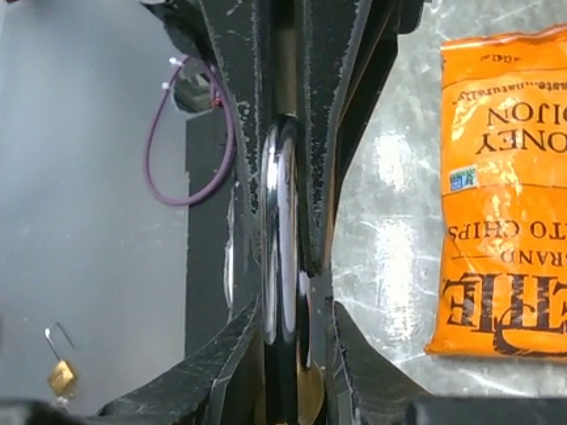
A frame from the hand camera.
> Give the 3D distance separating the spot at pixel (291,400) and the spot at pixel (240,94). Measure in mm.
68 millimetres.
> Estimate depth: the spot at pixel (483,213). Measure in mm.
380 millimetres.
> Depth to the spot at pixel (532,12), please. Measure in mm.
457 millimetres.
> How far is the spot at pixel (291,400) from where the picture was taken? Measure in mm.
106 millimetres.
> What distance is the spot at pixel (240,94) from the camera at? Measure in mm.
118 millimetres.
> From the camera's viewpoint, is the spot at pixel (435,341) closer in than the spot at pixel (51,279)?
Yes.
> How far off is the spot at pixel (140,156) from whoever took this picture? Measure in mm.
623 millimetres.
> What's the length of the vector from the spot at pixel (483,213) to the spot at pixel (532,12)? Measure in mm.
208 millimetres.
